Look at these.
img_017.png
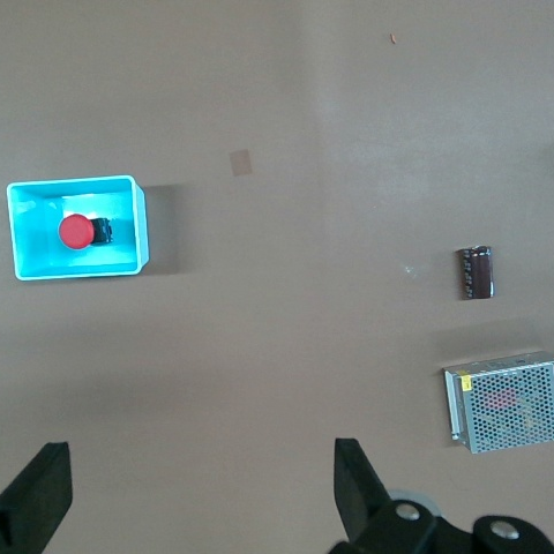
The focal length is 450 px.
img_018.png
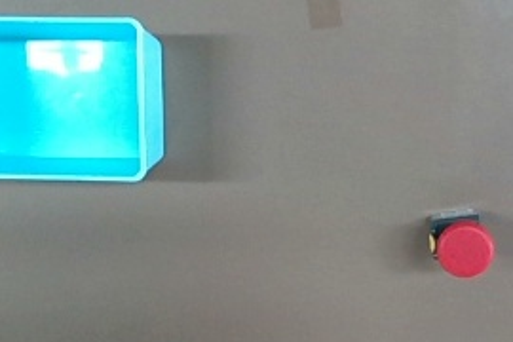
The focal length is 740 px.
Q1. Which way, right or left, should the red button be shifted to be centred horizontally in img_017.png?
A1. right

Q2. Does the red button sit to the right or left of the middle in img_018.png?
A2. right

